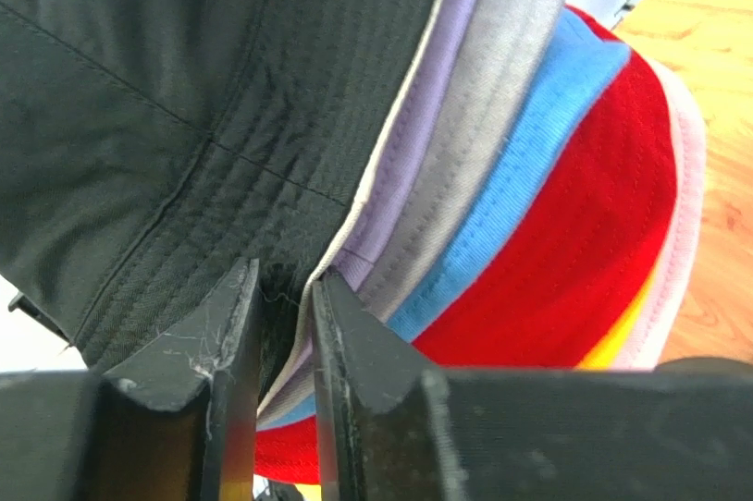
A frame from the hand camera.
Where is the orange-yellow hat @ (617, 345) relative to the lavender hat @ (416, 136) in the image, left or right? right
Horizontally in the image, is the red hat @ (598, 234) on the left or the right of the lavender hat @ (416, 136)? right
As seen in the frame, on which horizontal side of the pink hat @ (686, 191) are the fingertips? left
With the blue hat @ (542, 150) as reference, answer right or left: where is the lavender hat @ (416, 136) in the image? left
Does moving the gripper forward 30 millimetres result in the fingertips passing the lavender hat @ (416, 136)? yes
Would the fingertips overshoot the level of the pink hat @ (686, 191) were the gripper moved 40 millimetres forward along its axis? yes
With the blue hat @ (542, 150) as the fixed target, is the orange-yellow hat @ (617, 345) moved down or up in the image? up
